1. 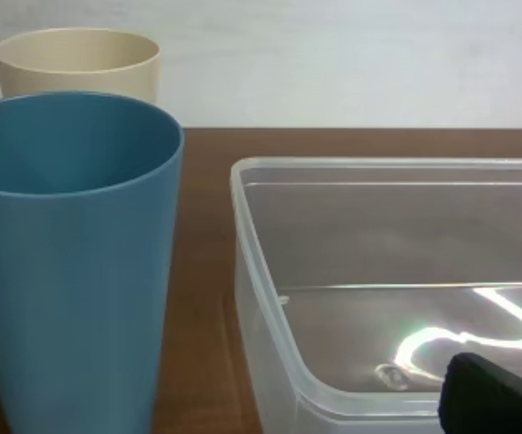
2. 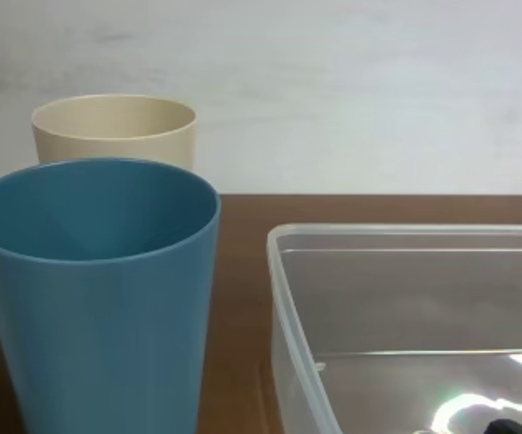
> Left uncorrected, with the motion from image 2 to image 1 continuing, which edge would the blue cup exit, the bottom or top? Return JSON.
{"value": "top"}
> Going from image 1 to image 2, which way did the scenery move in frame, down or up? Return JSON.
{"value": "down"}
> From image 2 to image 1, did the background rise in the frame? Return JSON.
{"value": "yes"}
